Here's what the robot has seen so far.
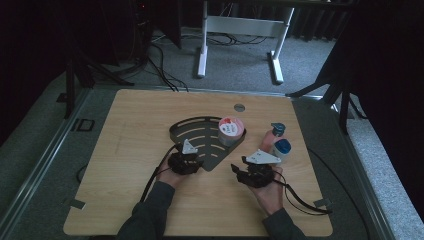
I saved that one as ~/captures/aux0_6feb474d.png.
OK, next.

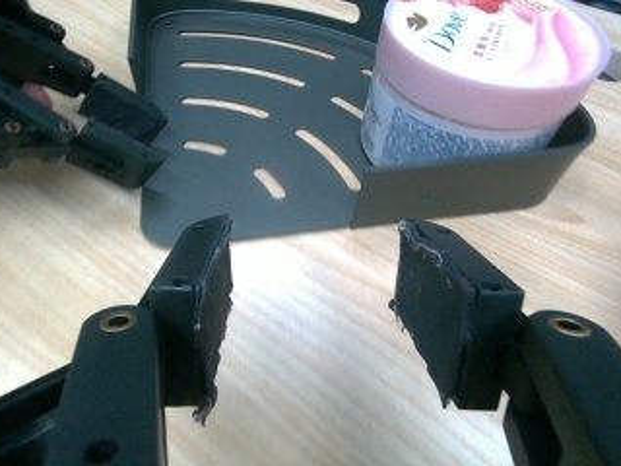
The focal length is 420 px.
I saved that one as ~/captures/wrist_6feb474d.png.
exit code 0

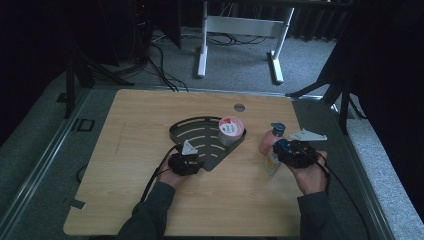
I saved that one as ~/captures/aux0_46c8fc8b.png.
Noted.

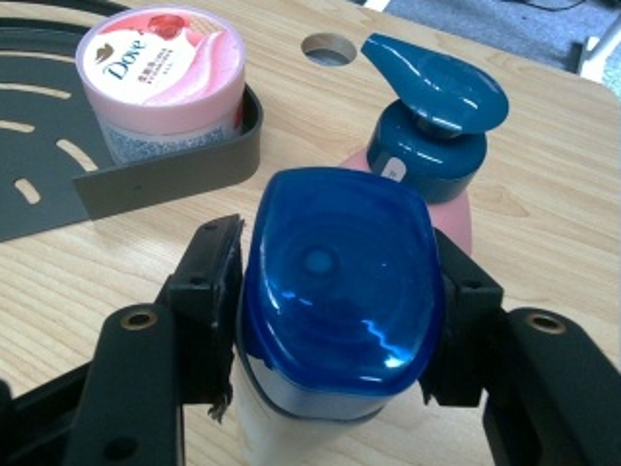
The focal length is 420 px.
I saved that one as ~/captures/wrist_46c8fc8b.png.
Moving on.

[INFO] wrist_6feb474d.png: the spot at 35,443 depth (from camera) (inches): 2
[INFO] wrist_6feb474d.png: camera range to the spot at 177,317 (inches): 3
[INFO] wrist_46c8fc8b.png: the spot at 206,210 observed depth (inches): 11
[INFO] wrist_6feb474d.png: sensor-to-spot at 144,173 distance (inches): 8
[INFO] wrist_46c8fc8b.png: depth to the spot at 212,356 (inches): 3
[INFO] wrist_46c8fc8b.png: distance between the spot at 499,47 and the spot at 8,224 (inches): 64
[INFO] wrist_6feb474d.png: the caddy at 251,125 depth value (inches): 10
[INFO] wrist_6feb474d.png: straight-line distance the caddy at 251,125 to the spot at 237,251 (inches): 4
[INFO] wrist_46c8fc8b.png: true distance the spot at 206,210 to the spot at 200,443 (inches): 5
